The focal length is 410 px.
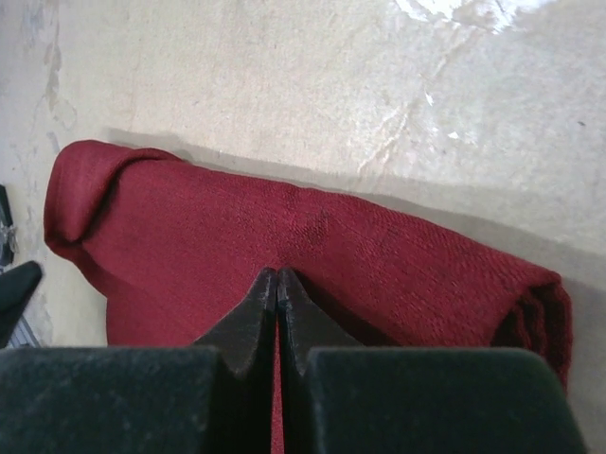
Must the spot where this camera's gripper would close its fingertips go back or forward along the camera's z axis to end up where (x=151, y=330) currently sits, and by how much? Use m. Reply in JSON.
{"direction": "forward", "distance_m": 0.074}

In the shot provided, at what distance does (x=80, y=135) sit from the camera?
296mm

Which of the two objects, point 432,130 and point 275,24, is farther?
point 275,24

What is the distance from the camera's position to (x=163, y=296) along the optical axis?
20.4 cm

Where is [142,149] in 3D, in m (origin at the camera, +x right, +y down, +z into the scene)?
(-0.080, -0.039, 0.202)

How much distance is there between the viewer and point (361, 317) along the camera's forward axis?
0.122 metres

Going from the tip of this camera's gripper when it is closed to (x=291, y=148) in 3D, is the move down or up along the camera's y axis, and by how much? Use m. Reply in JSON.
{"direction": "up", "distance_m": 0.046}

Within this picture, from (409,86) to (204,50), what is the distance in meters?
0.104

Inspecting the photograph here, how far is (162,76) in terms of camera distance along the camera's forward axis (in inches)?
8.14

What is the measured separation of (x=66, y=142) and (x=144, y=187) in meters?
0.178

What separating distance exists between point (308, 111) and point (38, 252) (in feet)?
1.345

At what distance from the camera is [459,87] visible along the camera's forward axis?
0.106m

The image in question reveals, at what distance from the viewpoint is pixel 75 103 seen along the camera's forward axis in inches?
11.71

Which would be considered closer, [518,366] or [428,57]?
[518,366]

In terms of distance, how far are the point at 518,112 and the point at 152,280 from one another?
0.177m

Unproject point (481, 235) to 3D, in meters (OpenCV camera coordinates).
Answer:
(0.045, 0.002, 0.106)

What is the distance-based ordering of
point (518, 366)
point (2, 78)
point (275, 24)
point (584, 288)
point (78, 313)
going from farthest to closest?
point (2, 78) → point (78, 313) → point (275, 24) → point (584, 288) → point (518, 366)

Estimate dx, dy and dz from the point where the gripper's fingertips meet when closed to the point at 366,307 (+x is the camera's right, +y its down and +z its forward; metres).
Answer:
(0.028, 0.006, -0.029)

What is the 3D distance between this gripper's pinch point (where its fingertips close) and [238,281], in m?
0.021

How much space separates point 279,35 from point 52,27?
268mm

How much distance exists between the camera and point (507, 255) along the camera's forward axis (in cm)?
9.7

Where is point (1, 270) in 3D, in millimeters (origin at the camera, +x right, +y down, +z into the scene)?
(-439, 64, 569)

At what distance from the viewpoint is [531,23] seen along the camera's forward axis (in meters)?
0.094

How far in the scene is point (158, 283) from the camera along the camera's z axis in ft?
0.670

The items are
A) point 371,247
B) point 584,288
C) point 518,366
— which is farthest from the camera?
point 371,247

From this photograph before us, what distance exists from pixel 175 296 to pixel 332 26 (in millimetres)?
137

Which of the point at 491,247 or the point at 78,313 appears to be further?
the point at 78,313
